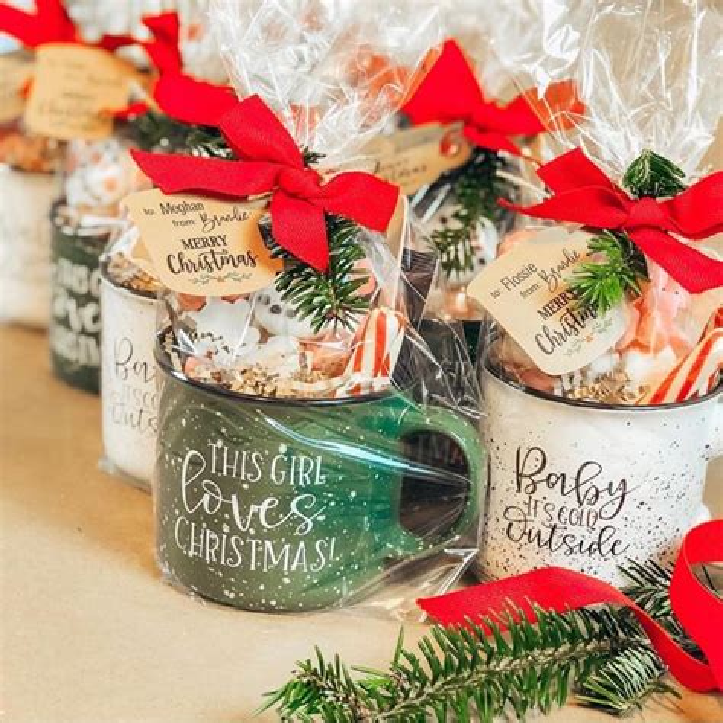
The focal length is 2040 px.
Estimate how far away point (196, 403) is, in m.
0.757
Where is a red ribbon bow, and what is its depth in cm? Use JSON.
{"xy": [275, 179], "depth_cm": 76.1}
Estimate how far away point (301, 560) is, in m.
0.763
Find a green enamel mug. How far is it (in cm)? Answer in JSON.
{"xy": [298, 491], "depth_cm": 75.4}
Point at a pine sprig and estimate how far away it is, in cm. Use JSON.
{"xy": [620, 246], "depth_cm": 74.8}
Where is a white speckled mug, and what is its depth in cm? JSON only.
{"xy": [128, 380], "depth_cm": 85.2}
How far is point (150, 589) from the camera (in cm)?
79.1
